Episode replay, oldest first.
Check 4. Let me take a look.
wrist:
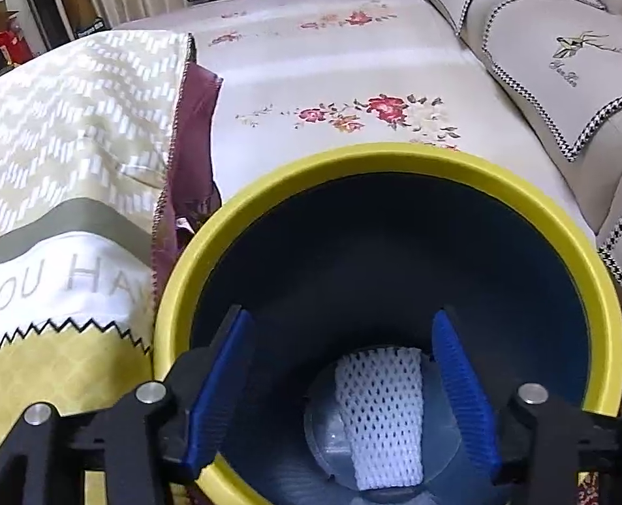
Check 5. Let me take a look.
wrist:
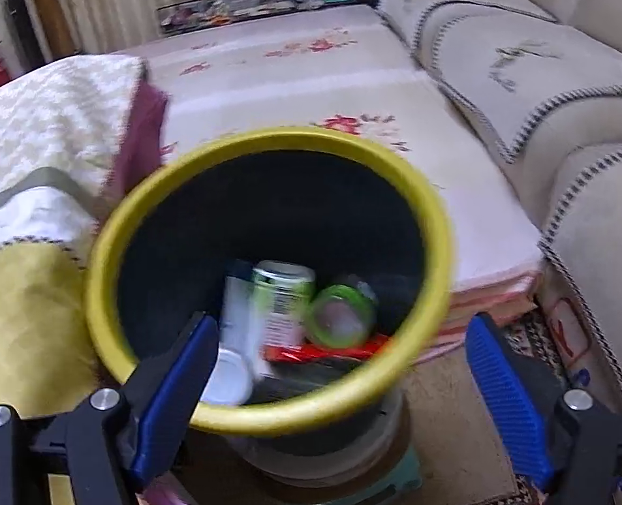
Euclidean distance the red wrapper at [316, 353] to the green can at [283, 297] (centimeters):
5.5
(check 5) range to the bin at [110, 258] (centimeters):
25.0
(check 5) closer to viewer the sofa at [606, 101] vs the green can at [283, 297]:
green can
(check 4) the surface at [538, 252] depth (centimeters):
21.0
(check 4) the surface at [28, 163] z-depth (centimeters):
21.1
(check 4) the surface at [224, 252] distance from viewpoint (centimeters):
22.8
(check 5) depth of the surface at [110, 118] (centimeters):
35.2
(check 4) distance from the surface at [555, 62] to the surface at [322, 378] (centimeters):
83.3
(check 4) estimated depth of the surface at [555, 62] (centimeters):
70.9
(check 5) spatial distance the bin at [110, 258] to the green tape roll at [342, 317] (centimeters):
19.3
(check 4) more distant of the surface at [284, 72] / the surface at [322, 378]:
surface at [284, 72]
